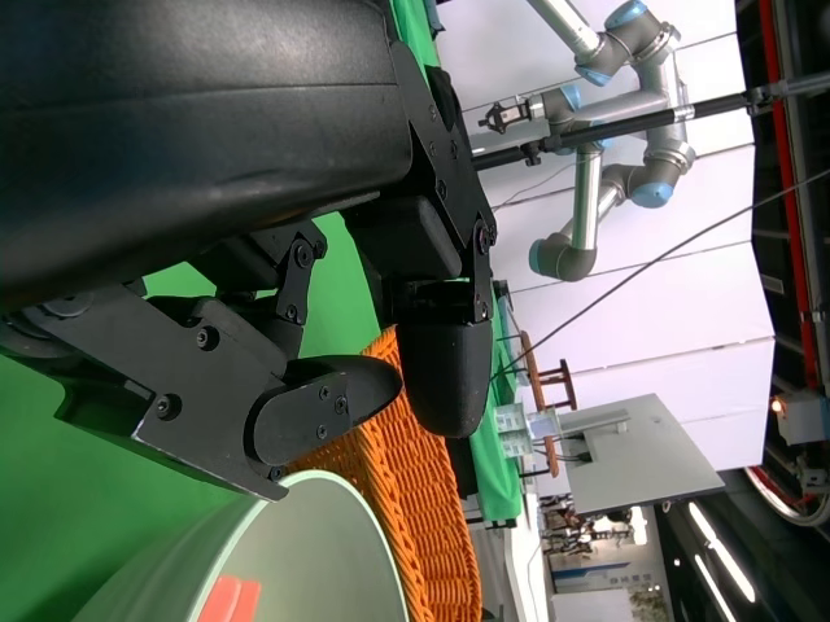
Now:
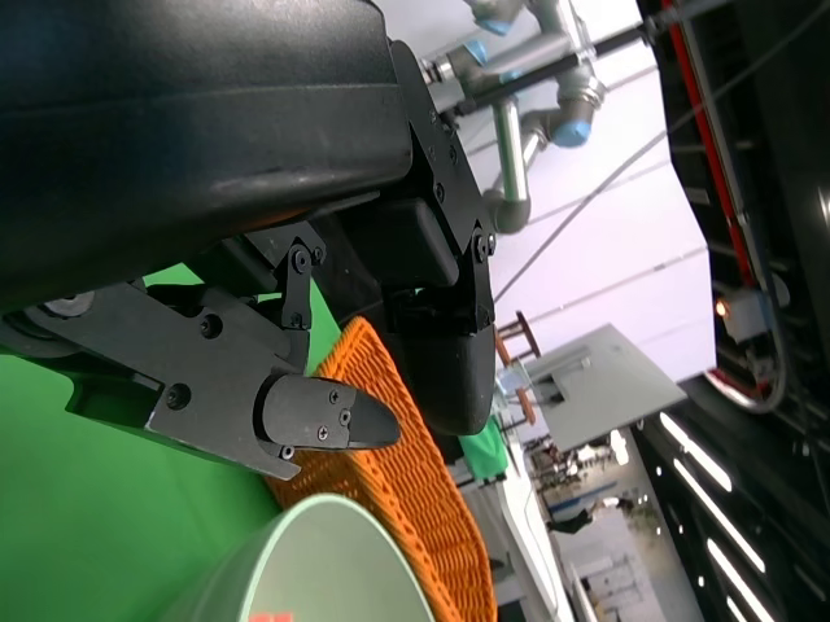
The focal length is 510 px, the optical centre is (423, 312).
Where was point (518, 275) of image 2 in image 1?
[567, 322]
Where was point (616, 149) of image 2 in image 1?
[695, 218]
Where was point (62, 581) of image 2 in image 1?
[61, 500]
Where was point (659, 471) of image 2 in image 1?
[677, 562]
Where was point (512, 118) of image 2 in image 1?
[595, 167]
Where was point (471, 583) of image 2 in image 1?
[459, 620]
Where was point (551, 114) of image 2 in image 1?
[635, 171]
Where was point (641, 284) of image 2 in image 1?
[695, 360]
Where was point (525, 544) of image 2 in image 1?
[522, 602]
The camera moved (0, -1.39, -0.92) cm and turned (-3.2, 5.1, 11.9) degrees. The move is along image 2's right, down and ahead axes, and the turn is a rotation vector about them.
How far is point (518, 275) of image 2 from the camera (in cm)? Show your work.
Same point in image 1: (567, 322)
Lens distortion: small
With the camera's turn undone = (567, 322) rotated by (3.2, -5.1, -11.9) degrees = (516, 269)
Disparity in y = 269 - 275 = -6 px, too small to triangulate
Depth: about 209.8 cm
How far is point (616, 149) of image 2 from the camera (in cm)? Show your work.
Same point in image 1: (695, 218)
Lens distortion: small
With the camera's turn undone = (695, 218) rotated by (3.2, -5.1, -11.9) degrees = (616, 144)
Disparity in y = 144 - 149 = -5 px, too small to triangulate
Depth: about 195.7 cm
